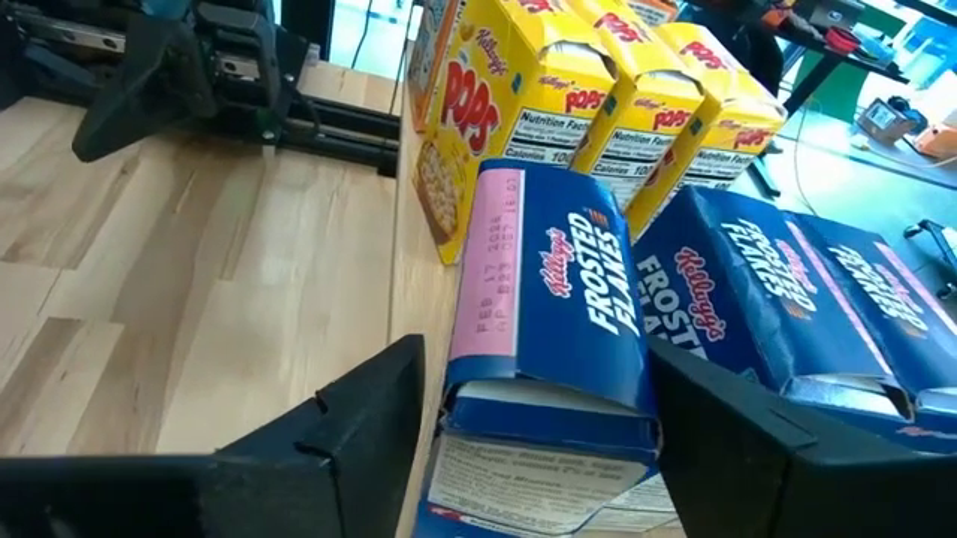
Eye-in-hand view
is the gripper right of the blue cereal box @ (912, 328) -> nope
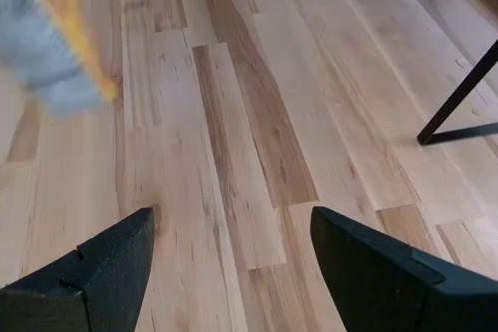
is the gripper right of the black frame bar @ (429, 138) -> nope
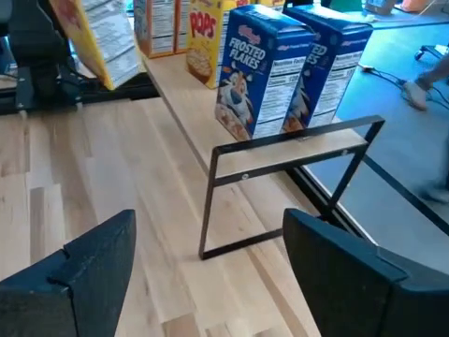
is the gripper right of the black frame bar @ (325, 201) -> nope
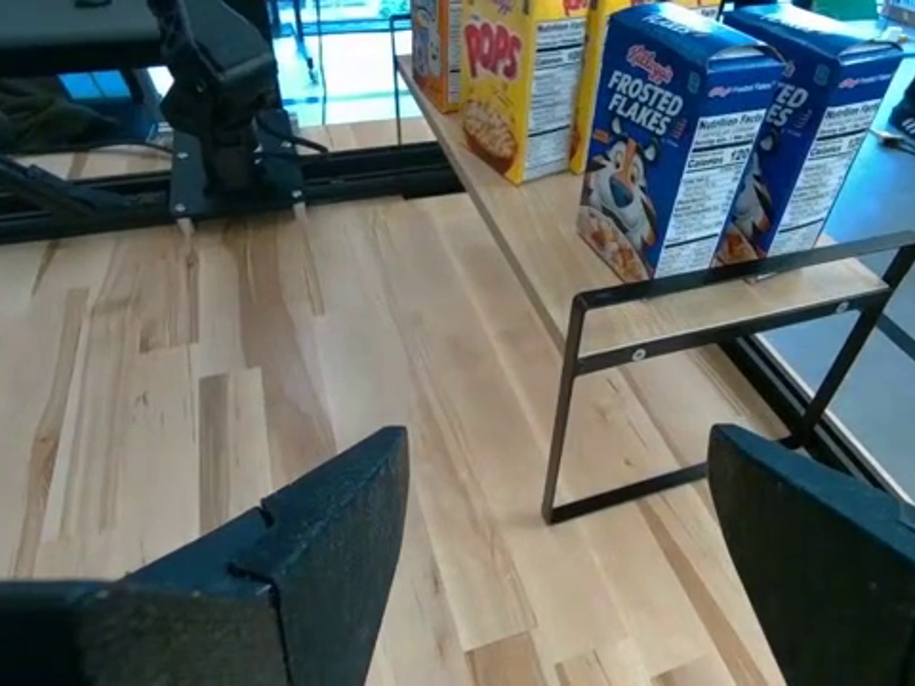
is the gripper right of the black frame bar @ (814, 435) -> nope
